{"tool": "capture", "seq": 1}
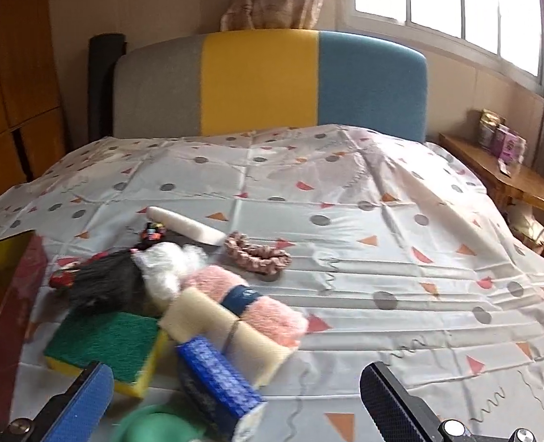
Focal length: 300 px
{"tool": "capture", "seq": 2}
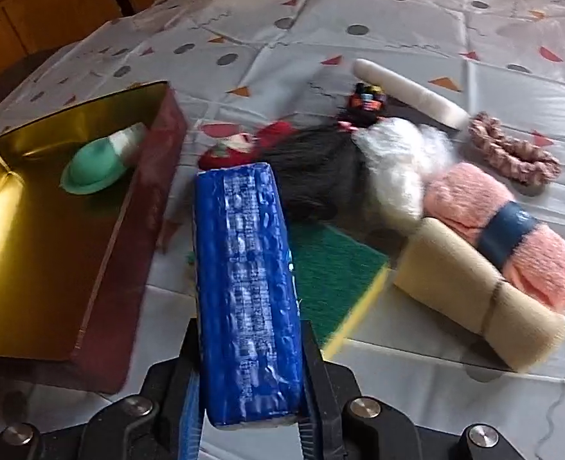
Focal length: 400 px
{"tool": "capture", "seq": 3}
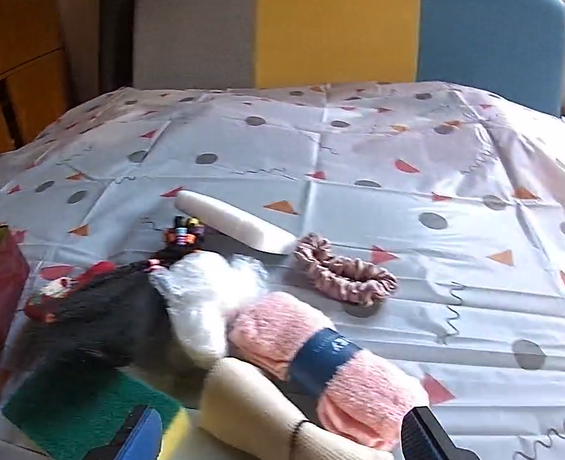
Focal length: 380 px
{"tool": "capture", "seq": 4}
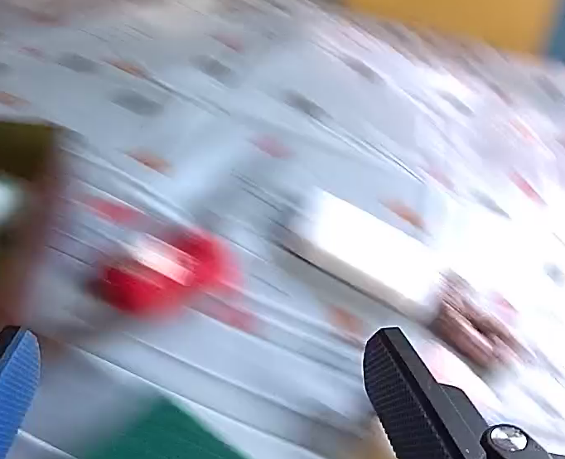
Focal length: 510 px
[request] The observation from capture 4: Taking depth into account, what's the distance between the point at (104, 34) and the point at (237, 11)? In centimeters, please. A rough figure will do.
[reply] Approx. 19 cm
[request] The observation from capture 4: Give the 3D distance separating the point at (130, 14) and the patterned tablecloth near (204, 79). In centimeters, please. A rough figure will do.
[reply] Approx. 17 cm
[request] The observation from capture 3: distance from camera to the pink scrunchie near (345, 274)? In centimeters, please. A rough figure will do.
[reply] Approx. 29 cm
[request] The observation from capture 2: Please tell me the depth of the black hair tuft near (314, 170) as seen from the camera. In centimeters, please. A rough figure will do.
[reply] Approx. 22 cm
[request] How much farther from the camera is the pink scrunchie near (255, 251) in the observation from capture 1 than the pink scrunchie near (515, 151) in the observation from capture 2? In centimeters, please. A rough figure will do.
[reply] 8 cm
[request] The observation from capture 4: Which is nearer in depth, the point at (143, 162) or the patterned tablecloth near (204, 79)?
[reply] The point at (143, 162)
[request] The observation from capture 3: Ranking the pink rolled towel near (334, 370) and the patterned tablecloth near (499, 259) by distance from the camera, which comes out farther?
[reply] The patterned tablecloth
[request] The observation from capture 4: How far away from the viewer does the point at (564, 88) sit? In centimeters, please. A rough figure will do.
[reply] Approx. 68 cm
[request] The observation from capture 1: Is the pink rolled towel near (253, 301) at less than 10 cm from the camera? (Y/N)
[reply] N
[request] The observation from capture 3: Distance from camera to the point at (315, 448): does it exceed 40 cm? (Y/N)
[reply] N
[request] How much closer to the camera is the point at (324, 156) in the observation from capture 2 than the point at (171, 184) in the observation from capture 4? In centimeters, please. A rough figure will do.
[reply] 15 cm
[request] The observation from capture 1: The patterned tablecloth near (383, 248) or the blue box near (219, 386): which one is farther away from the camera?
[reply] The patterned tablecloth
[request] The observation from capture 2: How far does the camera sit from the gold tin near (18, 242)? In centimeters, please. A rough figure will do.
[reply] Approx. 33 cm
